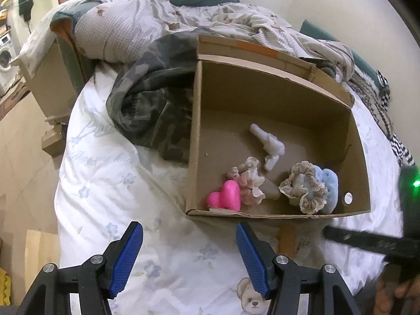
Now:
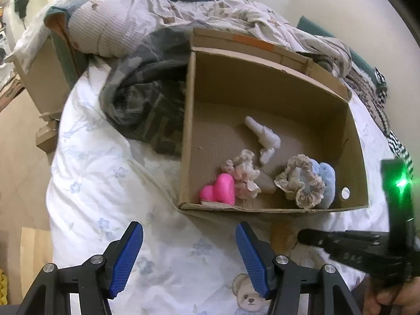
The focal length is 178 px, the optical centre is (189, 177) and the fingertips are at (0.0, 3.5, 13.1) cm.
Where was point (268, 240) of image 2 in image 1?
[272, 245]
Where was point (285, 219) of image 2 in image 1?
[289, 225]
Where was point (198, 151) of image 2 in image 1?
[204, 158]
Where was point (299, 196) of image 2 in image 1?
[303, 201]
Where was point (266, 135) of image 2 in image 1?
[271, 142]
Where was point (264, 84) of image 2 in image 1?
[268, 91]
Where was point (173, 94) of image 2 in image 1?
[179, 101]
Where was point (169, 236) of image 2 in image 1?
[176, 241]
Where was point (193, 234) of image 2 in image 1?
[200, 240]
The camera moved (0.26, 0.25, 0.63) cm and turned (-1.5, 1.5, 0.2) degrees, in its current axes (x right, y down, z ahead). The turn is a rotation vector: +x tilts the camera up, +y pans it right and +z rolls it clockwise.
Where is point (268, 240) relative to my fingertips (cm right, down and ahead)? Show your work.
Same point in image 1: (272, 245)
Lens distortion: too large to triangulate
Depth ≈ 21.4 cm
Right of the camera ≈ 10.7 cm
Down from the camera ≈ 8.6 cm
Offset = (right, down, depth) - fingertips = (10.7, 8.6, 21.4) - (0.0, 3.5, 13.1) = (10.7, 5.1, 8.3) cm
Between the fingers? no
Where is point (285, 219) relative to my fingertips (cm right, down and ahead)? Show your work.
Same point in image 1: (289, 225)
Lens distortion: too large to triangulate
Depth ≈ 22.1 cm
Right of the camera ≈ 13.7 cm
Down from the camera ≈ 6.1 cm
Offset = (right, down, depth) - fingertips = (13.7, 6.1, 22.1) - (0.0, 3.5, 13.1) = (13.7, 2.6, 9.0) cm
Between the fingers? no
